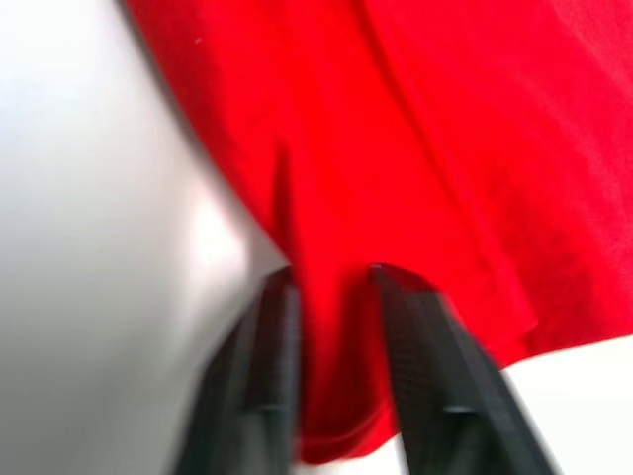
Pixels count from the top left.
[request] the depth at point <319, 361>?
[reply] 3.3 in.
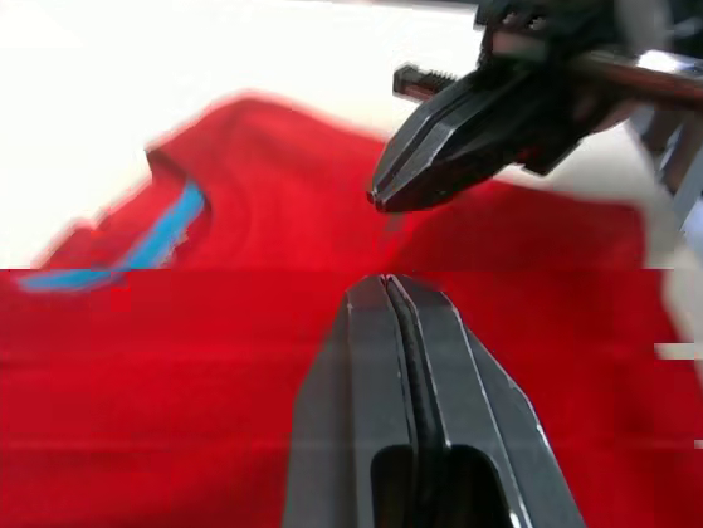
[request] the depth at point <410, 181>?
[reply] 5.5 in.
